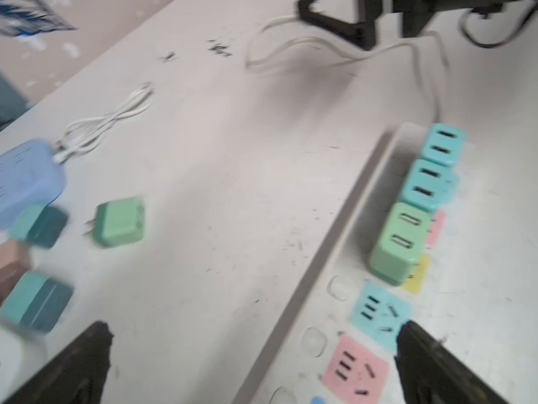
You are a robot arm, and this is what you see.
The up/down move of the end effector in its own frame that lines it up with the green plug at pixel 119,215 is 3.6 in down.
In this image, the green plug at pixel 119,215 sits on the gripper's left.
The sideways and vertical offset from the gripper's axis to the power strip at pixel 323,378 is 2.0 in to the right and 4.7 in down.
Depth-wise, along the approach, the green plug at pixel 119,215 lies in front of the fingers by 7.6 in.
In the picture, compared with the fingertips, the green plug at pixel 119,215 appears higher.
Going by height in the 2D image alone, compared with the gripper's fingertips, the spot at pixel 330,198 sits higher.
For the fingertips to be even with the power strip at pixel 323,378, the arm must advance 2.1 in.
